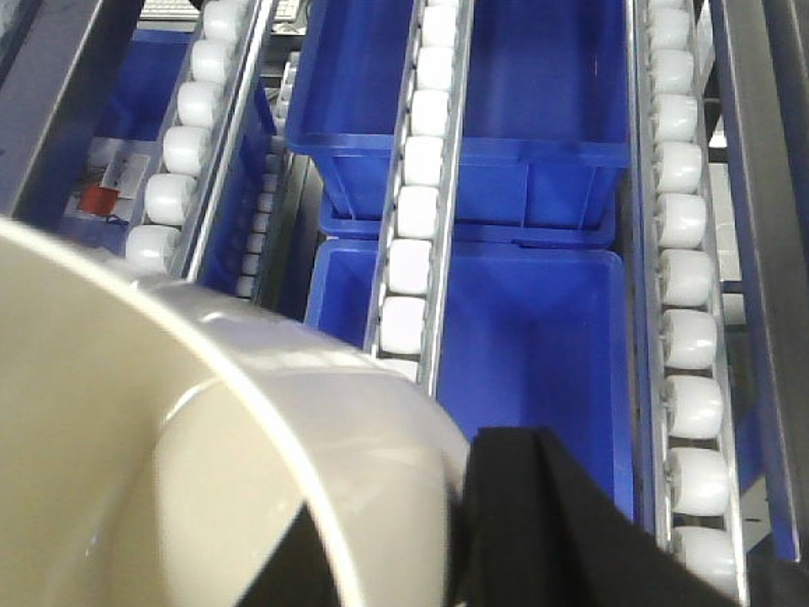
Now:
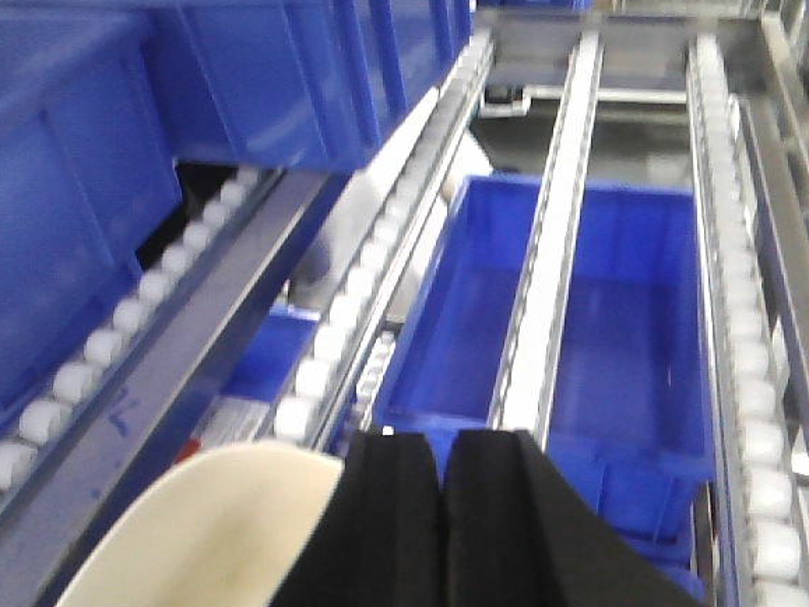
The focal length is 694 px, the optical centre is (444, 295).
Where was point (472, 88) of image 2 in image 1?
out of view
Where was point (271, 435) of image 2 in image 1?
[162, 173]
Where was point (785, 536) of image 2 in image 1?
[693, 206]
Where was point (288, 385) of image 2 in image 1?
[172, 115]
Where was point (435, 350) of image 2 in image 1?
[346, 62]
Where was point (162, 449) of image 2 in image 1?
[46, 201]
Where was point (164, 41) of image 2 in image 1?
out of view
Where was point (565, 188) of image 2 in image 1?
out of view
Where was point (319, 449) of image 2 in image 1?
[220, 181]
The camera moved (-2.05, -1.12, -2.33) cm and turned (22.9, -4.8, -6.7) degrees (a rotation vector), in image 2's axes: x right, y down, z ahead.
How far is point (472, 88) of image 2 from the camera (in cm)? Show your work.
In image 1: out of view, so can't triangulate
Depth ≈ 86.4 cm
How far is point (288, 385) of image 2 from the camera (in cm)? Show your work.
In image 1: (172, 115)
Lens distortion: small
Corrected for the turn = (172, 115) rotated by (-22.9, 4.8, 6.7) degrees = (250, 372)
Disparity in x = 250 − 288 = -38 px
Pixels from centre = 250 − 444 = -194 px
Depth = (focal length × move right − pixels from centre × move ahead) ÷ disparity = (694 × (-2.05) − (-194) × (-2.33)) ÷ (-38) = (-1422.7 − 452.02) ÷ (-38) = -1874.72 ÷ (-38) = 49.3 cm
